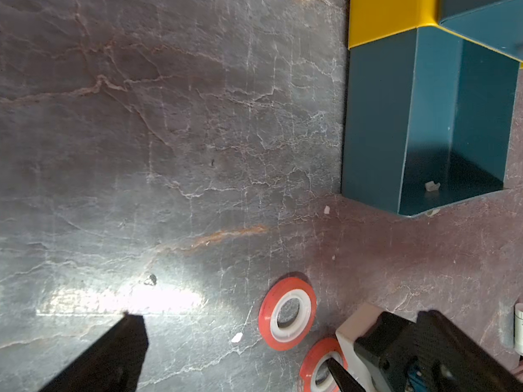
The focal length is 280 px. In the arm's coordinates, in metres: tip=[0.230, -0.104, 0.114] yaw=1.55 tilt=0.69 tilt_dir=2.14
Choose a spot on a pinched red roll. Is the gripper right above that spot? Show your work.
Pinched red roll: at (308, 378)
Spot straight below the gripper: (188, 234)
Error right in the image ≈ 0.095 m
Error up in the image ≈ -0.138 m
Image right, in the arm's axes = (cos(yaw), sin(yaw)) = (cos(1.55), sin(1.55)) = (0.021, 1.000)
Image up, in the arm's axes = (-sin(yaw), cos(yaw)) = (-1.000, 0.021)
Move = error right × image right + error up × image up = 0.095 × (0.021, 1.000) + (-0.138) × (-1.000, 0.021) = (0.140, 0.092) m
Goal = tip + move = (0.230, -0.104) + (0.140, 0.092) = (0.370, -0.012) m
Length of the move = √(0.140² + 0.092²) = 0.168 m
Lined up (within 0.02 m)? 0.168 ≥ 0.02, so no
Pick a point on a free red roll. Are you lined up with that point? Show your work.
Free red roll: at (286, 314)
Spot straight below the gripper: (188, 234)
Error right in the image ≈ 0.076 m
Error up in the image ≈ -0.078 m
Image right, in the arm's axes = (cos(yaw), sin(yaw)) = (cos(1.55), sin(1.55)) = (0.021, 1.000)
Image up, in the arm's axes = (-sin(yaw), cos(yaw)) = (-1.000, 0.021)
Move = error right × image right + error up × image up = 0.076 × (0.021, 1.000) + (-0.078) × (-1.000, 0.021) = (0.080, 0.074) m
Goal = tip + move = (0.230, -0.104) + (0.080, 0.074) = (0.310, -0.030) m
Length of the move = √(0.080² + 0.074²) = 0.109 m
Lined up (within 0.02 m)? 0.109 ≥ 0.02, so no
